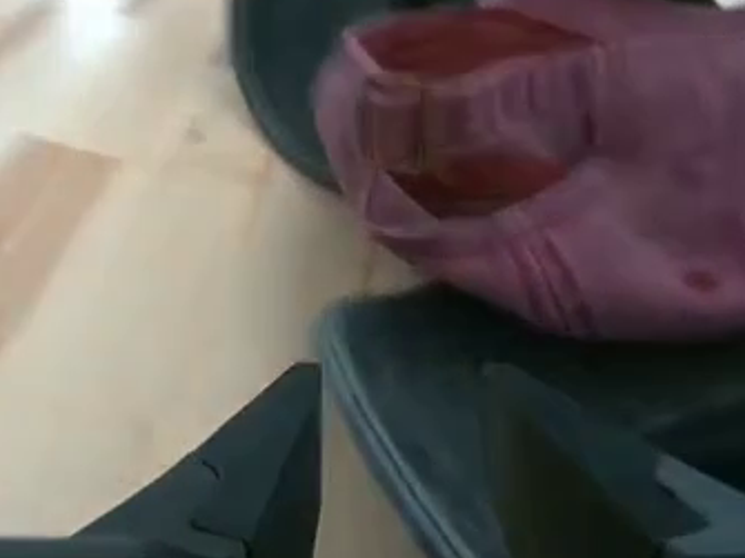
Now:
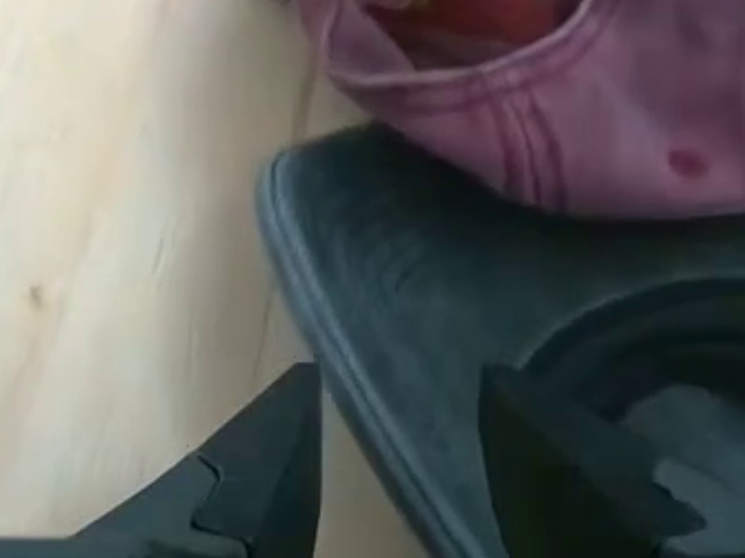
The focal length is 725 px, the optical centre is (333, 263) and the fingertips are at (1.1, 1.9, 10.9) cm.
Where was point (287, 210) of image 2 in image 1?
[339, 341]
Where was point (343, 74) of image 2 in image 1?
[379, 229]
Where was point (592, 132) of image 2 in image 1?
[605, 261]
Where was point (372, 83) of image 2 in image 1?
[405, 236]
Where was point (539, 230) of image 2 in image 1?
[584, 366]
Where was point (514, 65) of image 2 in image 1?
[524, 211]
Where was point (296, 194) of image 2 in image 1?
[348, 330]
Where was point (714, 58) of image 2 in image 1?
[707, 192]
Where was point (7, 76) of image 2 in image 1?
[133, 270]
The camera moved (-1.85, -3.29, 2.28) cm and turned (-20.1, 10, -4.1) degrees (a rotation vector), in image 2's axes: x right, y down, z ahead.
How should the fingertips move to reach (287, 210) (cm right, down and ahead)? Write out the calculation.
Same point in image 1: (339, 341)
Lens distortion: small
Corrected for the turn = (339, 341) rotated by (20.1, -10, 4.1) degrees = (212, 77)
Parallax in y = 77 − 210 = -133 px
Pixels from centre = 77 − 263 = -186 px
Depth = (focal length × move down − pixels from centre × move ahead) ÷ parallax = (725 × (-3.29) − (-186) × 2.28) ÷ (-133) = (-2385.25 − (-424.08)) ÷ (-133) = -1961.17 ÷ (-133) = 14.7 cm
Right of the camera = (x − centre x) × depth ÷ focal length = (287 − 333) × 14.7 ÷ 725 = -0.9 cm
Down from the camera = (y − centre y) × depth ÷ focal length = (210 − 263) × 14.7 ÷ 725 = -1.1 cm
Offset = (right, down, depth) − fingertips = (-0.9, -1.1, 14.7) − (1.1, 1.9, 10.9) = (-2.0, -3.0, 3.8) cm
Would closing now pinch that exact spot? no
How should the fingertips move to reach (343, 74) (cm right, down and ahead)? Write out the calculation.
Same point in image 1: (379, 229)
Lens distortion: small
Corrected for the turn = (379, 229) rotated by (20.1, -10, 4.1) degrees = (262, -44)
Parallax in y = -44 − 74 = -118 px
Pixels from centre = -44 − 263 = -307 px
Depth = (focal length × move down − pixels from centre × move ahead) ÷ parallax = (725 × (-3.29) − (-307) × 2.28) ÷ (-118) = (-2385.25 − (-699.96)) ÷ (-118) = -1685.29 ÷ (-118) = 14.3 cm
Right of the camera = (x − centre x) × depth ÷ focal length = (343 − 333) × 14.3 ÷ 725 = 0.2 cm
Down from the camera = (y − centre y) × depth ÷ focal length = (74 − 263) × 14.3 ÷ 725 = -3.7 cm
Offset = (right, down, depth) − fingertips = (0.2, -3.7, 14.3) − (1.1, 1.9, 10.9) = (-0.9, -5.6, 3.4) cm
Would closing now pinch that exact spot? no
